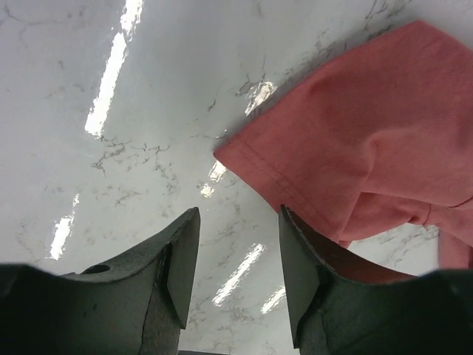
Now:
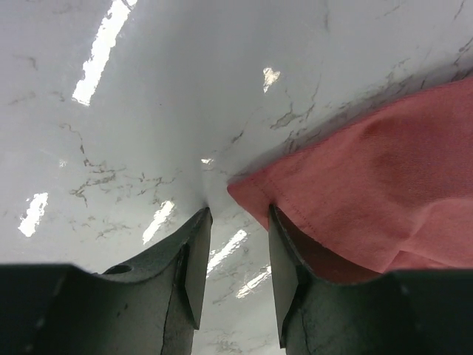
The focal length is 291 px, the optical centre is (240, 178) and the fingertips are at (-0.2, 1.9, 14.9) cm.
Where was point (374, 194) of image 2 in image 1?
[330, 142]
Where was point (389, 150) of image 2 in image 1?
[330, 103]
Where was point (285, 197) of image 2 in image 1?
[260, 156]
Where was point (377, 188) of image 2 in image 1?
[331, 137]
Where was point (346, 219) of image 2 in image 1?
[314, 168]
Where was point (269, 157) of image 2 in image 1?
[239, 121]
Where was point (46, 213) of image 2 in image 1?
[75, 185]
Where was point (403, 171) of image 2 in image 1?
[345, 119]
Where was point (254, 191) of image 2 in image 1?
[234, 153]
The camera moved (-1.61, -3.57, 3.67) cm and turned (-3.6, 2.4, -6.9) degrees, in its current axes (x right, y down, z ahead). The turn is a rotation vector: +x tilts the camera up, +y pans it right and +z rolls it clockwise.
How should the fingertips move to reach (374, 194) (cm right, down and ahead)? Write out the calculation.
In image 1: (330, 142)
Lens distortion: small
With the camera's turn undone = (330, 142) rotated by (3.6, -2.4, 6.9) degrees = (322, 134)
Shift in y = 134 − 194 = -60 px
Pixels from centre = 134 − 178 = -44 px
Depth = (focal length × move down − pixels from centre × move ahead) ÷ shift = (291 × (-3.57) − (-44) × 3.67) ÷ (-60) = (-1038.87 − (-161.48)) ÷ (-60) = -877.39 ÷ (-60) = 14.6 cm
Right of the camera = (x − centre x) × depth ÷ focal length = (374 − 240) × 14.6 ÷ 291 = 6.7 cm
Down from the camera = (y − centre y) × depth ÷ focal length = (194 − 178) × 14.6 ÷ 291 = 0.8 cm
Offset = (right, down, depth) − fingertips = (6.7, 0.8, 14.6) − (-0.2, 1.9, 14.9) = (6.9, -1.1, -0.3) cm
Between the fingers? no
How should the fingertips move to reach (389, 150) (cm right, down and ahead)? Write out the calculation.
In image 1: (330, 103)
Lens distortion: small
With the camera's turn undone = (330, 103) rotated by (3.6, -2.4, 6.9) degrees = (328, 95)
Shift in x = 328 − 389 = -61 px
Pixels from centre = 328 − 240 = 88 px
Depth = (focal length × move right − pixels from centre × move ahead) ÷ shift = (291 × (-1.61) − 88 × 3.67) ÷ (-61) = (-468.51 − 322.96) ÷ (-61) = -791.47 ÷ (-61) = 13.0 cm
Right of the camera = (x − centre x) × depth ÷ focal length = (389 − 240) × 13.0 ÷ 291 = 6.7 cm
Down from the camera = (y − centre y) × depth ÷ focal length = (150 − 178) × 13.0 ÷ 291 = -1.3 cm
Offset = (right, down, depth) − fingertips = (6.7, -1.3, 13.0) − (-0.2, 1.9, 14.9) = (6.9, -3.2, -1.9) cm
Between the fingers? no
